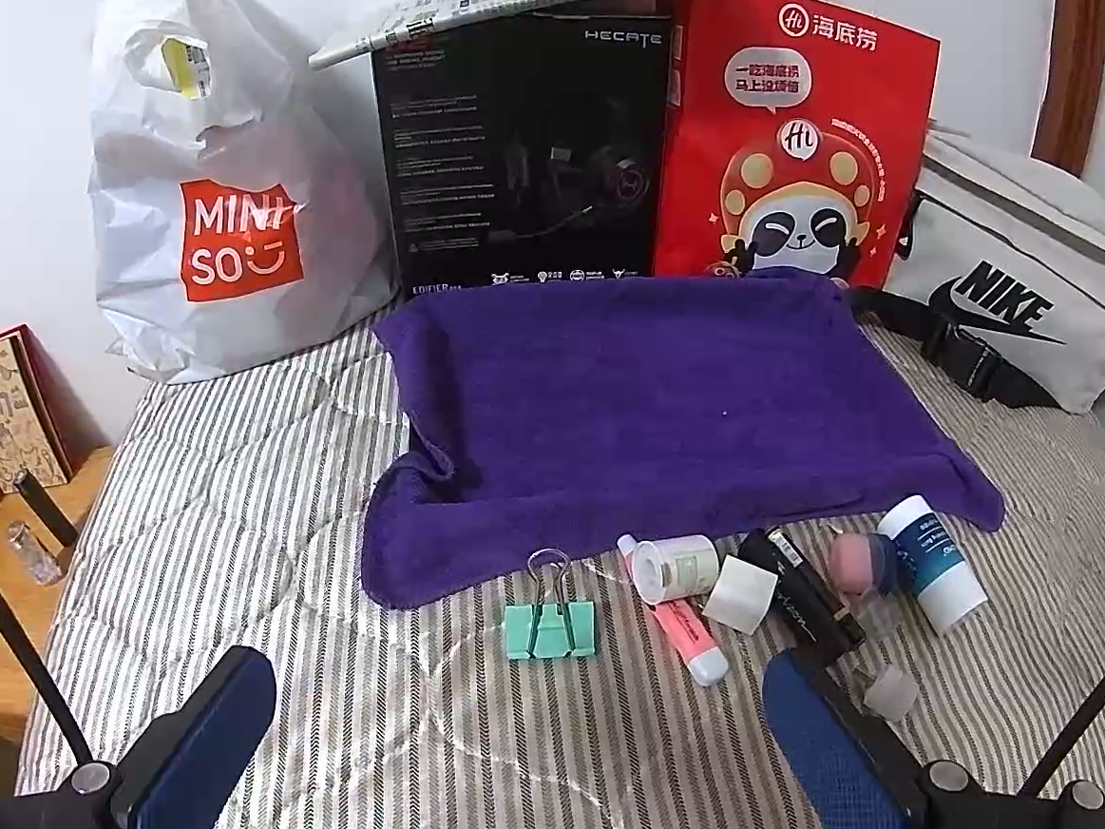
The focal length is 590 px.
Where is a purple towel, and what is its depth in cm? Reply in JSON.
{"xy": [569, 414], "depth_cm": 36.7}
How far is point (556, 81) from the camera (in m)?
0.34
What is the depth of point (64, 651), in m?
0.26
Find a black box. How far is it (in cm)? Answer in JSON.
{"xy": [522, 130], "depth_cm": 36.2}
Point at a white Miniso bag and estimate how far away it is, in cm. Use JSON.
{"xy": [242, 242], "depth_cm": 32.2}
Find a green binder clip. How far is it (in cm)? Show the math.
Pixel: (559, 628)
Edge pixels: (508, 606), (591, 602)
Span in the image = √((591 - 508)² + (606 - 602)²) = 83 px
Physical span ≈ 3.9 cm
Depth = focal length · physical span / span in the image = 590 · 3.9 / 83 = 27.7 cm
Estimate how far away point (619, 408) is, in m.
0.37
